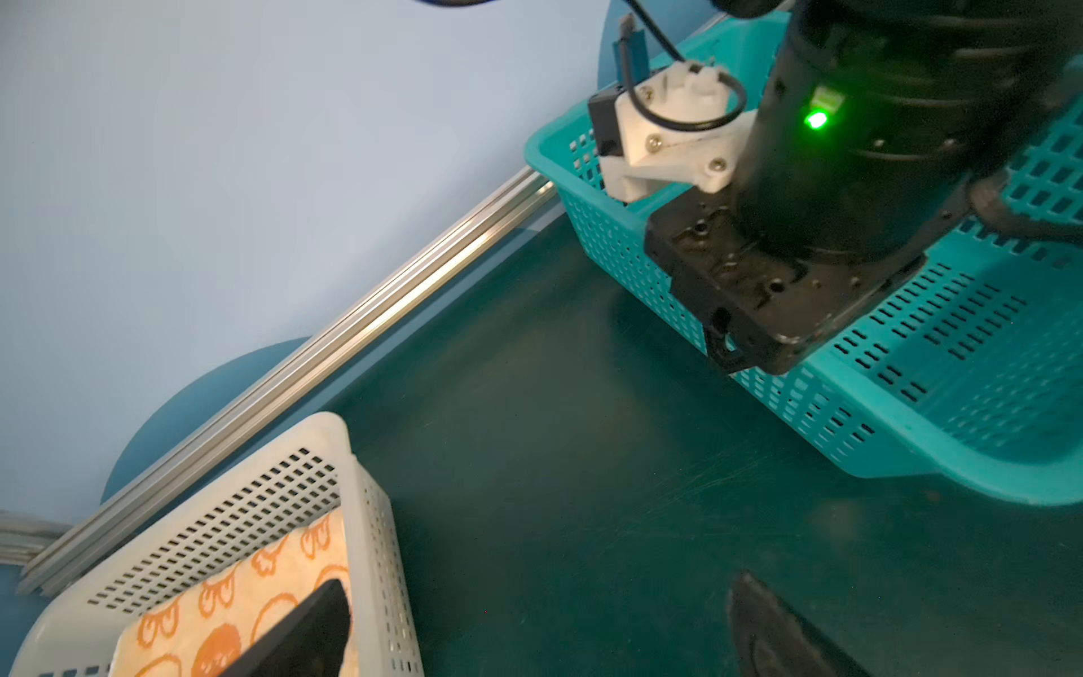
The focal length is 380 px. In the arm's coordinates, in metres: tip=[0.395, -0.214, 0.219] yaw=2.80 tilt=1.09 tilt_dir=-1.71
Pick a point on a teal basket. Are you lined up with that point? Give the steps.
Teal basket: at (938, 381)
Going straight down, the gripper lands at: (643, 602)
Gap right in the image: about 0.208 m
Gap up in the image: about 0.109 m
Image right, in the arm's axes = (cos(yaw), sin(yaw)) = (cos(2.80), sin(2.80)) = (-0.942, 0.335)
Image up, in the arm's axes = (-sin(yaw), cos(yaw)) = (-0.335, -0.942)
Move = gap right * image right + gap up * image up = 0.208 * (-0.942, 0.335) + 0.109 * (-0.335, -0.942) = (-0.232, -0.033) m
New position = tip + move = (0.395, -0.214) + (-0.232, -0.033) = (0.163, -0.247) m
Length of the move = sqrt((-0.232)^2 + (-0.033)^2) = 0.234 m
Lined up (within 0.02 m)? 0.234 >= 0.02, so no
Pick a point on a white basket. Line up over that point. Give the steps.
White basket: at (362, 528)
Going straight down, the gripper lands at: (643, 602)
Gap right in the image: about -0.163 m
Gap up in the image: about 0.040 m
Image right, in the arm's axes = (cos(yaw), sin(yaw)) = (cos(2.80), sin(2.80)) = (-0.942, 0.335)
Image up, in the arm's axes = (-sin(yaw), cos(yaw)) = (-0.335, -0.942)
Move = gap right * image right + gap up * image up = -0.163 * (-0.942, 0.335) + 0.040 * (-0.335, -0.942) = (0.140, -0.092) m
New position = tip + move = (0.395, -0.214) + (0.140, -0.092) = (0.535, -0.306) m
Length of the move = sqrt(0.140^2 + (-0.092)^2) = 0.168 m
Already lined up (within 0.02 m)? 0.168 >= 0.02, so no
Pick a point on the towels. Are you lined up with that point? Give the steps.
Towels: at (234, 604)
Going straight down, the gripper lands at: (643, 602)
Gap right in the image: about -0.327 m
Gap up in the image: about 0.005 m
Image right, in the arm's axes = (cos(yaw), sin(yaw)) = (cos(2.80), sin(2.80)) = (-0.942, 0.335)
Image up, in the arm's axes = (-sin(yaw), cos(yaw)) = (-0.335, -0.942)
Move = gap right * image right + gap up * image up = -0.327 * (-0.942, 0.335) + 0.005 * (-0.335, -0.942) = (0.306, -0.114) m
New position = tip + move = (0.395, -0.214) + (0.306, -0.114) = (0.701, -0.328) m
Length of the move = sqrt(0.306^2 + (-0.114)^2) = 0.327 m
Lined up (within 0.02 m)? 0.327 >= 0.02, so no
